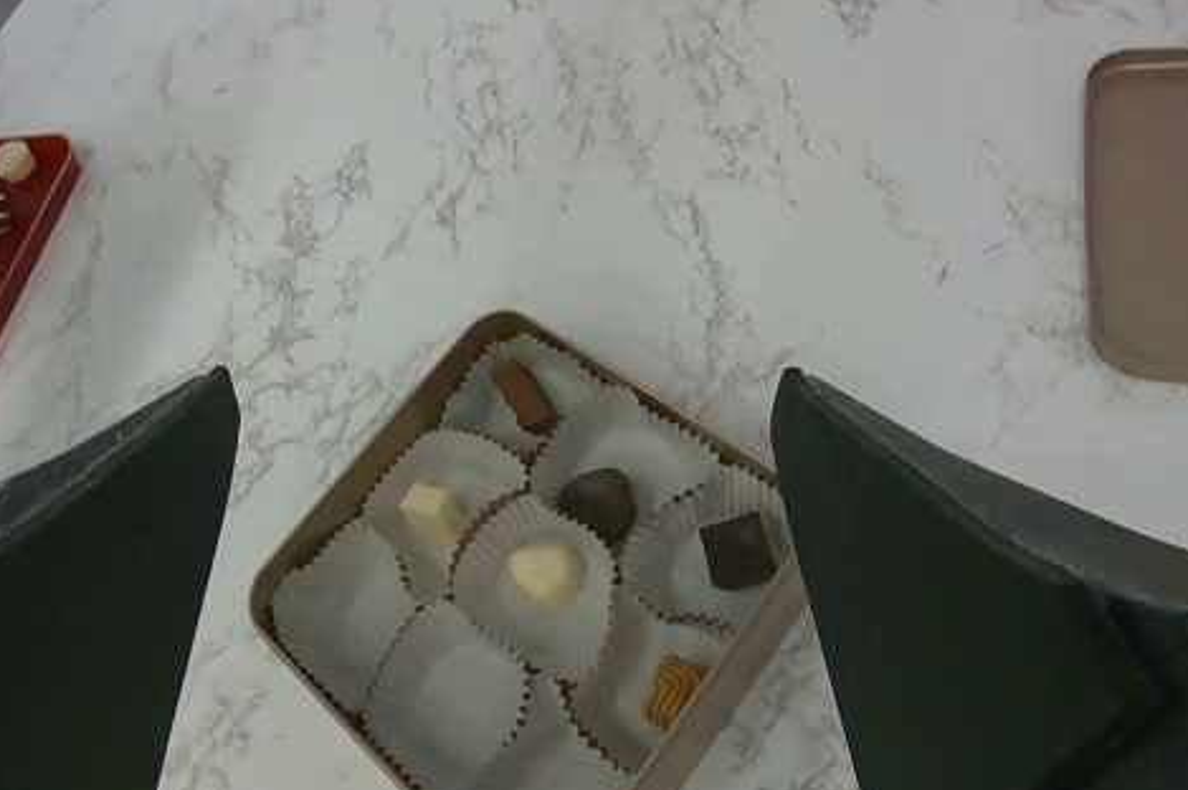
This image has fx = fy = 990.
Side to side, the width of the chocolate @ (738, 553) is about 26 millimeters.
